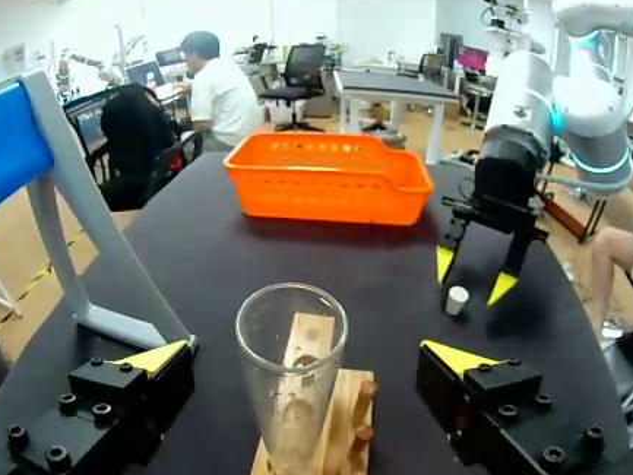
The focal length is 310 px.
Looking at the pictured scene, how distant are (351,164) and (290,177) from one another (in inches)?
6.58

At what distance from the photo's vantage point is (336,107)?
12.339 ft

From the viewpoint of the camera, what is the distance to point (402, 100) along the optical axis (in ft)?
5.044

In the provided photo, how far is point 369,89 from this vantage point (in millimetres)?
1512

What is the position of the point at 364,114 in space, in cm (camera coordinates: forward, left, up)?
(347.4, -58.6, 146.0)

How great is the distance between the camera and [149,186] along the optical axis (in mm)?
1067

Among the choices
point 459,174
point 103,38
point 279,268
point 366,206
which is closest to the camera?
point 279,268

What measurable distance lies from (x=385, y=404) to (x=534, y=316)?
0.717ft

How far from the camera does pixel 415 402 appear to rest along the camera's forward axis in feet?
0.762

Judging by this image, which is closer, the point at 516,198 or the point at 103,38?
the point at 516,198

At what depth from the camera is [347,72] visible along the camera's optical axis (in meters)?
2.061

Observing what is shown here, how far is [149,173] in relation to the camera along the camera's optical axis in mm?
1092

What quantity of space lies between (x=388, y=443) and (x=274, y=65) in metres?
4.098

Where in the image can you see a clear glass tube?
(291, 371)

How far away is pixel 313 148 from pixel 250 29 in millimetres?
4986

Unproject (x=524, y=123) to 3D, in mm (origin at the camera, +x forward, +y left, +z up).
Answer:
(287, -245, 132)

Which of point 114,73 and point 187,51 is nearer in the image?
point 187,51

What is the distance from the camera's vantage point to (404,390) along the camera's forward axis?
9.59 inches
